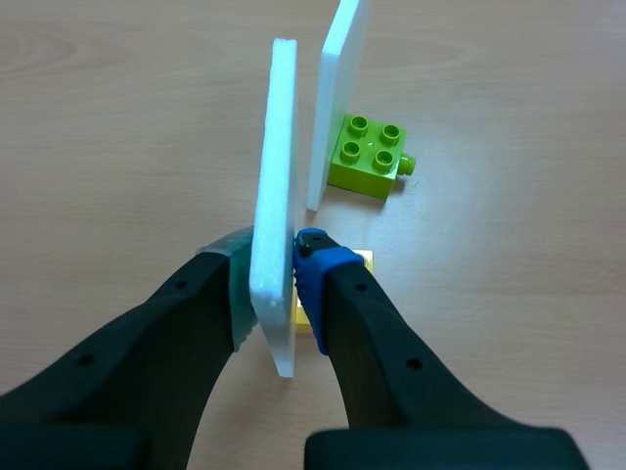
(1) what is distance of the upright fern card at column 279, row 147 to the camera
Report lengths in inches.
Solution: 3.9
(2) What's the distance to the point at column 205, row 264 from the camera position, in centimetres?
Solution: 9.6
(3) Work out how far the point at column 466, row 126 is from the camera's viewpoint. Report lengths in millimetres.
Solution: 225
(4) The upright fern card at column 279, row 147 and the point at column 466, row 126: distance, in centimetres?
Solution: 16.4
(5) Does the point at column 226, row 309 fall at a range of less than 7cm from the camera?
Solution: No
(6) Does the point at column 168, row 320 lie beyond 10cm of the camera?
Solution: No
